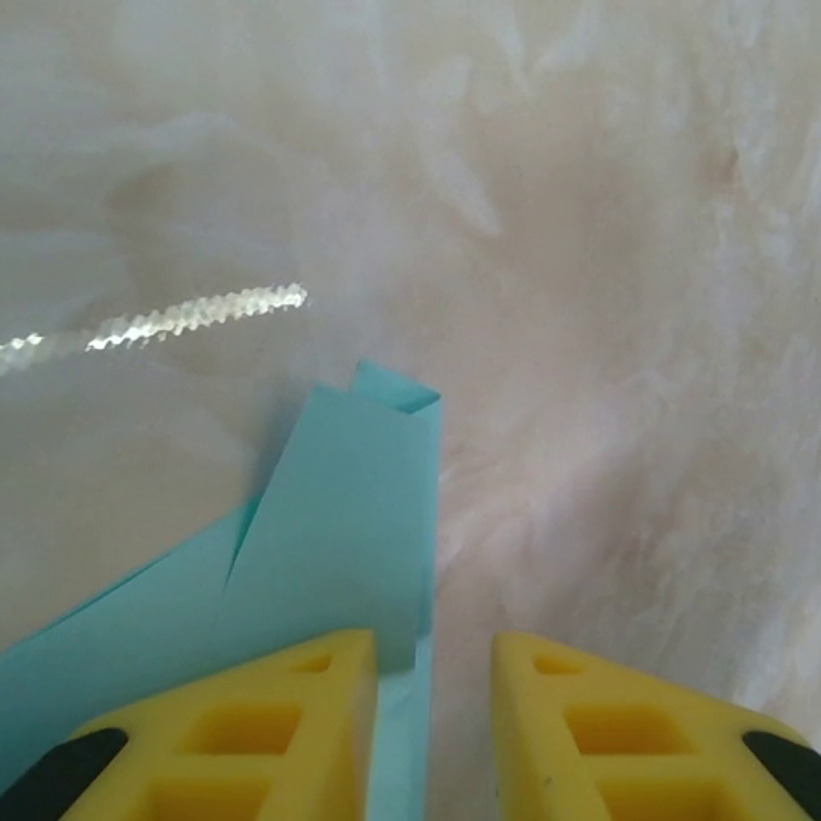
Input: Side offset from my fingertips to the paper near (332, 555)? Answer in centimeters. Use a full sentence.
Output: Measured left/right from the fingertips, the paper near (332, 555) sits 1.3 cm to the left.
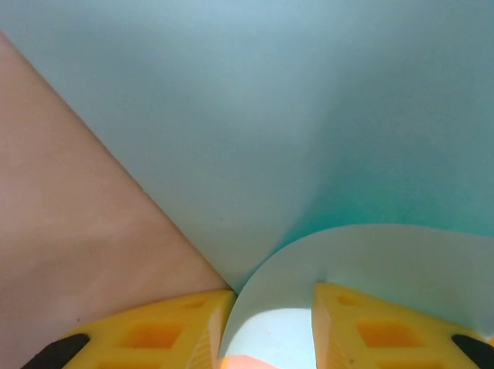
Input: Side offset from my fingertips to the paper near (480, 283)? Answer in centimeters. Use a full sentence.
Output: Measured left/right from the fingertips, the paper near (480, 283) sits 3.8 cm to the right.
